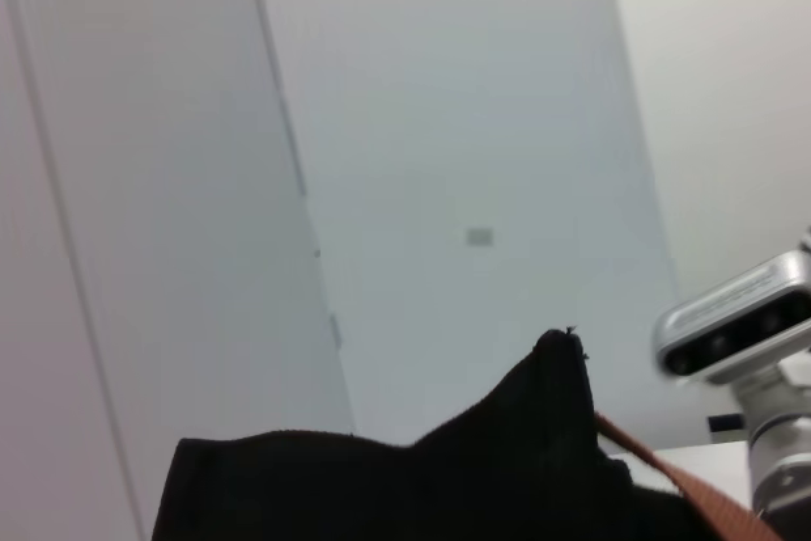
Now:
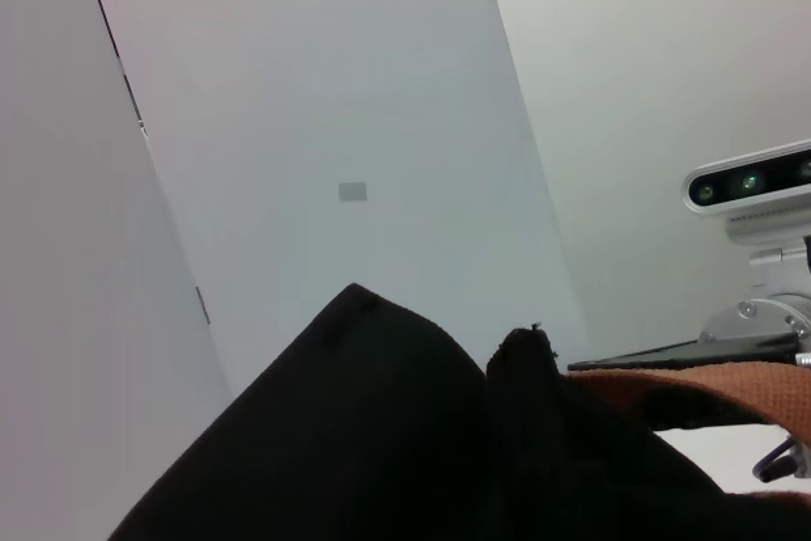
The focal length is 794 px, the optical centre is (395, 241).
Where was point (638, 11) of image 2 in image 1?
[769, 84]
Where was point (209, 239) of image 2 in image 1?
[348, 271]
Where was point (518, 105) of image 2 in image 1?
[644, 167]
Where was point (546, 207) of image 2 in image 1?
[665, 265]
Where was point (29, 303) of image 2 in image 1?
[201, 318]
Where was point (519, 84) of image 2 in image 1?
[646, 147]
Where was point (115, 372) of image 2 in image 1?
[262, 384]
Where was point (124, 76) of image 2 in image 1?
[287, 124]
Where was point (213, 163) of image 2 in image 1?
[357, 203]
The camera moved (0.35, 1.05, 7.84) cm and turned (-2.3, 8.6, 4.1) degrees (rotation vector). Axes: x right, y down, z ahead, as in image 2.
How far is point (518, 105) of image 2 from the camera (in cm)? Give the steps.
Match in image 1: (644, 167)
Lens distortion: small
With the camera's turn undone = (644, 167) rotated by (2.3, -8.6, -4.1) degrees = (512, 125)
Disparity in y = 125 − 105 = 20 px
Pixels from centre = 125 − 241 = -116 px
Depth = (focal length × move down − pixels from centre × move ahead) ÷ disparity = (794 × 1.05 − (-116) × 7.84) ÷ 20 = (833.7 − (-909.44)) ÷ 20 = 1743.14 ÷ 20 = 87.2 cm
